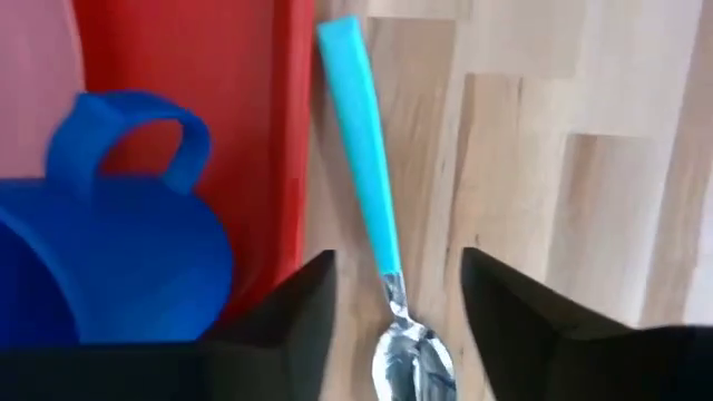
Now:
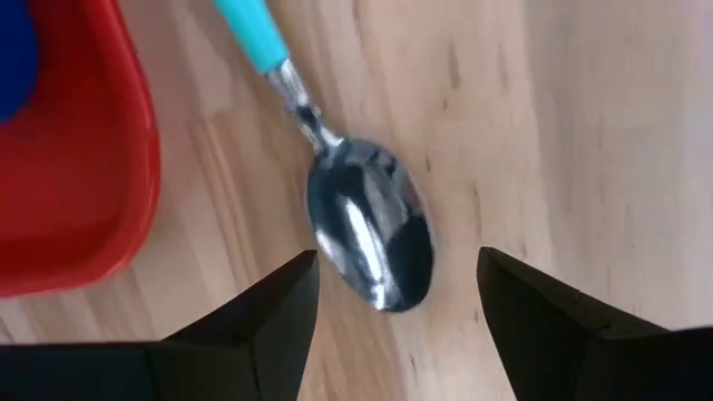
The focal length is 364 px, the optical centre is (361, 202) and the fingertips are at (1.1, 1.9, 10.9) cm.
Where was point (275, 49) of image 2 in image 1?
[394, 265]
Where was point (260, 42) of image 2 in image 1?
[384, 254]
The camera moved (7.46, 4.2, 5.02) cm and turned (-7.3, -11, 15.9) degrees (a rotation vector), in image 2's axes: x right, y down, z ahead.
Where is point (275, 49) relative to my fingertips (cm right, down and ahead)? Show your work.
In image 1: (394, 265)
Lens distortion: small
With the camera's turn undone = (394, 265) rotated by (7.3, 11, -15.9) degrees = (475, 198)
Disparity in x = 475 − 275 = 200 px
Pixels from centre = 475 − 361 = 114 px
Depth = (focal length × move right − pixels from centre × move ahead) ÷ disparity = (364 × 7.46 − 114 × 5.02) ÷ 200 = (2715.44 − 572.28) ÷ 200 = 2143.16 ÷ 200 = 10.7 cm
Right of the camera = (x − centre x) × depth ÷ focal length = (275 − 361) × 10.7 ÷ 364 = -2.5 cm
Down from the camera = (y − centre y) × depth ÷ focal length = (49 − 202) × 10.7 ÷ 364 = -4.5 cm
From the fingertips = (right, down, depth) − fingertips = (-2.5, -4.5, 10.7) − (1.1, 1.9, 10.9) = (-3.6, -6.4, -0.2) cm
Would closing now pinch that exact spot? no
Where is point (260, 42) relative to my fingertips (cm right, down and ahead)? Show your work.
In image 1: (384, 254)
Lens distortion: small
With the camera's turn undone = (384, 254) rotated by (7.3, 11, -15.9) degrees = (462, 190)
Disparity in x = 462 − 260 = 202 px
Pixels from centre = 462 − 361 = 101 px
Depth = (focal length × move right − pixels from centre × move ahead) ÷ disparity = (364 × 7.46 − 101 × 5.02) ÷ 202 = (2715.44 − 507.02) ÷ 202 = 2208.42 ÷ 202 = 10.9 cm
Right of the camera = (x − centre x) × depth ÷ focal length = (260 − 361) × 10.9 ÷ 364 = -3.0 cm
Down from the camera = (y − centre y) × depth ÷ focal length = (42 − 202) × 10.9 ÷ 364 = -4.8 cm
From the fingertips = (right, down, depth) − fingertips = (-3.0, -4.8, 10.9) − (1.1, 1.9, 10.9) = (-4.1, -6.7, 0.0) cm
Would closing now pinch that exact spot? no
